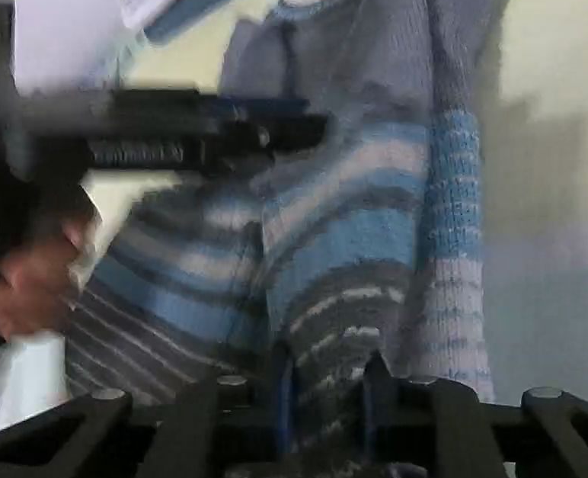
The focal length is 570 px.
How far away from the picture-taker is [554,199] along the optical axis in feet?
0.62

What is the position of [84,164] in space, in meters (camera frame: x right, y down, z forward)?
(-0.082, -0.028, 0.208)

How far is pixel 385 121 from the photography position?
0.22 meters

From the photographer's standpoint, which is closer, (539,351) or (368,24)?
(539,351)

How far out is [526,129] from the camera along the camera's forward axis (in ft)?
0.69

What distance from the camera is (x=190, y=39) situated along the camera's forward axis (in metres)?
0.56

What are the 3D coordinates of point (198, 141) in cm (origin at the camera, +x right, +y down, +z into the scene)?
(-3.9, -3.9, 22.3)

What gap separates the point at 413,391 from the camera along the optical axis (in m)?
0.10

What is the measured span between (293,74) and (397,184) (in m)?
0.18

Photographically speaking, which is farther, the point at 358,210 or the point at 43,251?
the point at 43,251

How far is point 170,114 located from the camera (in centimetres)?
21.9

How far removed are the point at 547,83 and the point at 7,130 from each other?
0.724 ft

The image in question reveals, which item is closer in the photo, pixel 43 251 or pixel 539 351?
pixel 539 351

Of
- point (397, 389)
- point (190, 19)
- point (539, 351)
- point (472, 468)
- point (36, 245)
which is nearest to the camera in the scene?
point (472, 468)

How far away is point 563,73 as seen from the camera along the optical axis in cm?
20.9

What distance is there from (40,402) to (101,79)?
1.835 feet

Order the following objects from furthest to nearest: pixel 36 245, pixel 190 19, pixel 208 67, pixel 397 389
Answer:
pixel 190 19 → pixel 208 67 → pixel 36 245 → pixel 397 389

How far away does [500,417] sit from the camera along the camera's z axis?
0.09 metres

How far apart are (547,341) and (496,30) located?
15.8 cm

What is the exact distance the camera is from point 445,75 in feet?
0.74

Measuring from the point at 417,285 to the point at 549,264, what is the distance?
48 mm

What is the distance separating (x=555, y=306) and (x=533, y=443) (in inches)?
4.14

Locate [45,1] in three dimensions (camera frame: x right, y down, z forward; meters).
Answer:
(-0.464, -0.431, 0.907)
